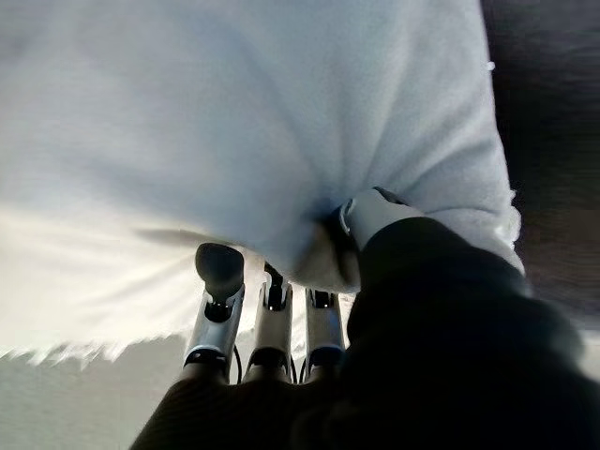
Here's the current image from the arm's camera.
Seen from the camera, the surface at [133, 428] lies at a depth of 40.8 centimetres.
